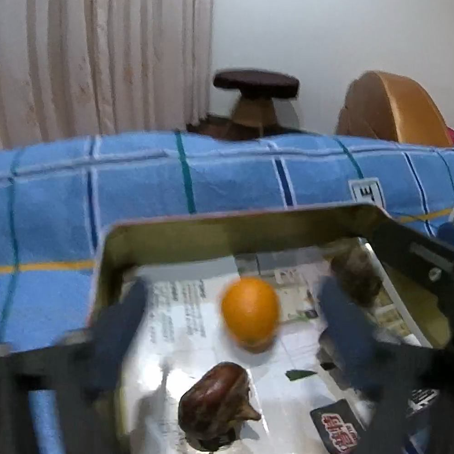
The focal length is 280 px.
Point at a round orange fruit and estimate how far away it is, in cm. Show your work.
Location: (251, 307)
Edge pixels: (221, 312), (279, 312)
Span in the image = 279 - 221 = 58 px
True span ≈ 3.1 cm
Distance from the camera = focal length · true span / span in the image = 280 · 3.1 / 58 = 15.0 cm
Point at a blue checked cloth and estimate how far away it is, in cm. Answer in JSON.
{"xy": [33, 210], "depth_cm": 18.4}
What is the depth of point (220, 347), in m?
0.149
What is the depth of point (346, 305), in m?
0.086
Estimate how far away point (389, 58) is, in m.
1.746
